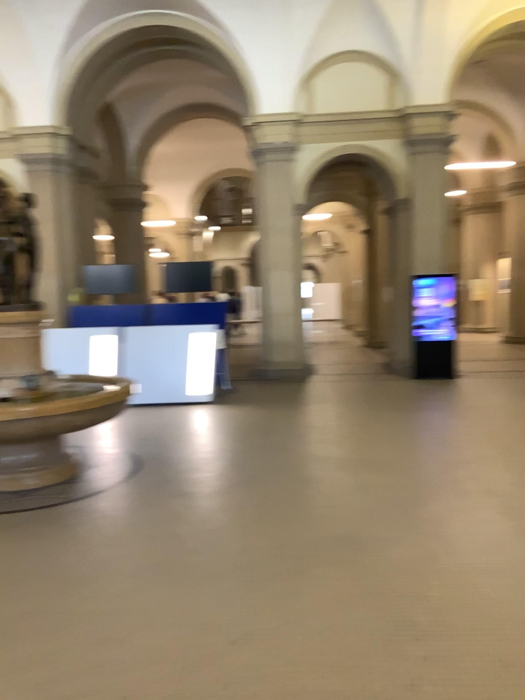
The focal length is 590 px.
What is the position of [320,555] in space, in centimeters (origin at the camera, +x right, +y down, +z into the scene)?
(35, 127, 350)

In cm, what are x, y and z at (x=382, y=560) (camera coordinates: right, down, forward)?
(71, 127, 341)

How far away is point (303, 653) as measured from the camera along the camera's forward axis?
2.57m

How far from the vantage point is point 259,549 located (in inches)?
141

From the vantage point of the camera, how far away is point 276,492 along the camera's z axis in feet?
15.1

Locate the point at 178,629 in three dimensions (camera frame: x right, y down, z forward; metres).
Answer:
(-0.40, 1.36, 2.78)

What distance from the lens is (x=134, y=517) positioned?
13.7 feet

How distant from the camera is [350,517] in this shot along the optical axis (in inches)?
161

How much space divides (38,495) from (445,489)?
3.19m

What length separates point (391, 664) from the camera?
8.11 ft

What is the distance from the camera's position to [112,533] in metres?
3.91

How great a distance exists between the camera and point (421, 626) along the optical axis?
2740 millimetres

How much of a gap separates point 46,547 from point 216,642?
1.58 m

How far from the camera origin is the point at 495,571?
3.26m
